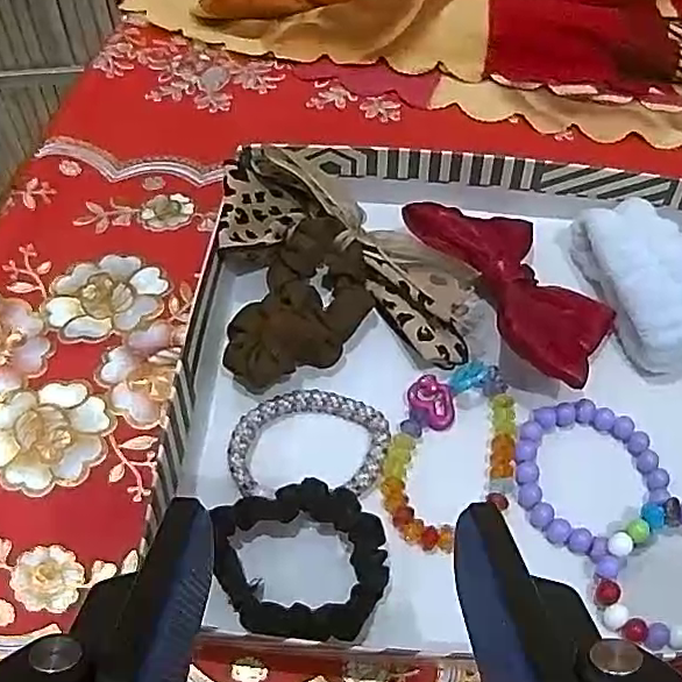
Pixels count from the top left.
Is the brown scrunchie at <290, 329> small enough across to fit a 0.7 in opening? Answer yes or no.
no
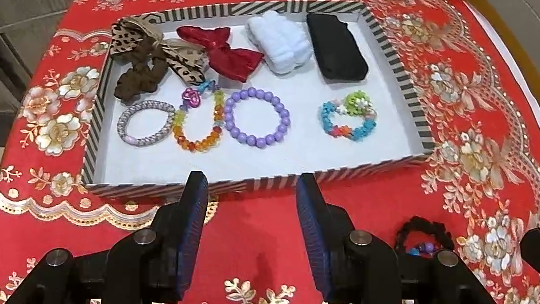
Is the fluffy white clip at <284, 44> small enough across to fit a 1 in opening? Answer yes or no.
no
